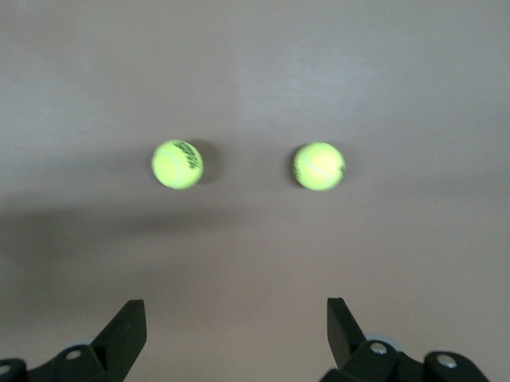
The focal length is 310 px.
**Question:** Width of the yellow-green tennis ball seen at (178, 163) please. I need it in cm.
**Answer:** About 6.9 centimeters across.

